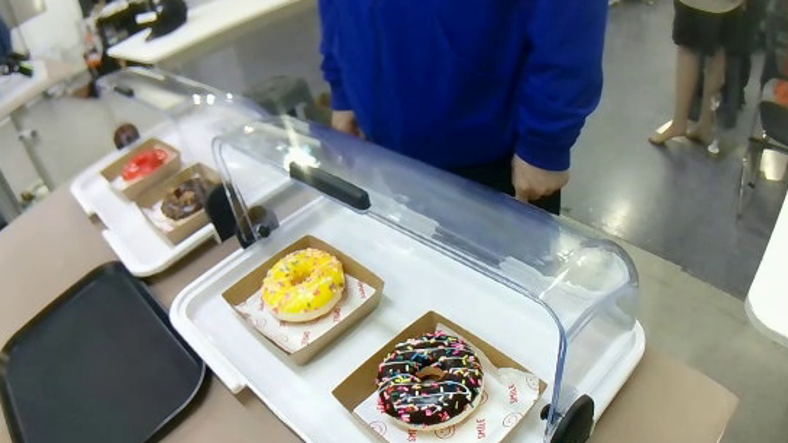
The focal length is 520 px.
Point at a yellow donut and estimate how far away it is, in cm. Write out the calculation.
Position in the image: (303, 284)
Edges: (262, 295), (344, 275)
Apparent span = √((344 − 262)² + (295 − 275)²) = 84 px
Physical span ≈ 9.4 cm
Distance = focal length × physical span ÷ apparent span = 520 × 9.4 ÷ 84 = 58.2 cm
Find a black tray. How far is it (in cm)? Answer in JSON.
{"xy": [97, 374], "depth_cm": 53.6}
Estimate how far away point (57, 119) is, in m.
3.307
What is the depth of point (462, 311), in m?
0.545
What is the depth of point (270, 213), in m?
0.616
